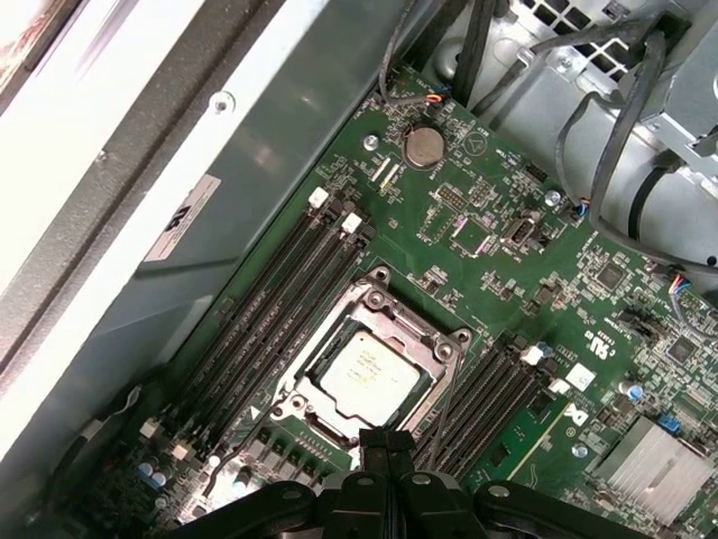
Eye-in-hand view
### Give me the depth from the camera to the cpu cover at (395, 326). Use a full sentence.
Along the camera's viewing axis, the cpu cover at (395, 326) is 23.5 centimetres out.

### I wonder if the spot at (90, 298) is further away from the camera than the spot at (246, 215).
No.

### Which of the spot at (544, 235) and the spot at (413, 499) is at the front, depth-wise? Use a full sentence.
Comparing the spot at (544, 235) with the spot at (413, 499), the nearer to the camera is the spot at (413, 499).

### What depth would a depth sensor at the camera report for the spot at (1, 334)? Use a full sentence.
The camera is separated from the spot at (1, 334) by 9.0 centimetres.

